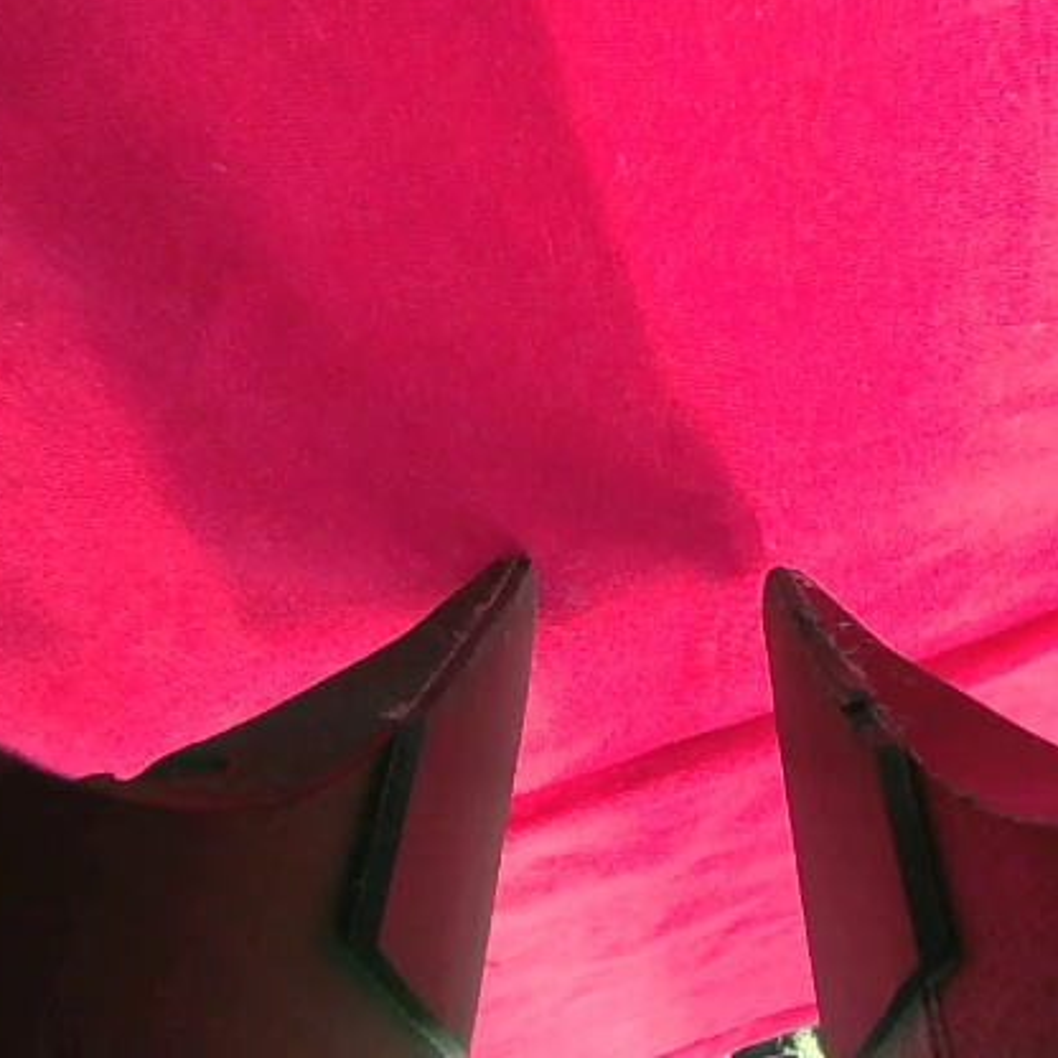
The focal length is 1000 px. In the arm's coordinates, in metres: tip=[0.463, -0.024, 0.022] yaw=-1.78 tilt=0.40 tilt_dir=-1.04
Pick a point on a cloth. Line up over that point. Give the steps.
Cloth: at (944, 225)
Spot straight below the gripper: (637, 569)
Error right in the image ≈ 0.041 m
Error up in the image ≈ 0.052 m
Image right, in the arm's axes = (cos(yaw), sin(yaw)) = (cos(-1.78), sin(-1.78)) = (-0.208, -0.978)
Image up, in the arm's axes = (-sin(yaw), cos(yaw)) = (0.978, -0.208)
Move = error right * image right + error up * image up = 0.041 * (-0.208, -0.978) + 0.052 * (0.978, -0.208) = (0.042, -0.051) m
New position = tip + move = (0.463, -0.024) + (0.042, -0.051) = (0.505, -0.075) m
Length of the move = sqrt(0.042^2 + (-0.051)^2) = 0.066 m
Lined up before the move (within 0.02 m)? 0.066 >= 0.02, so no
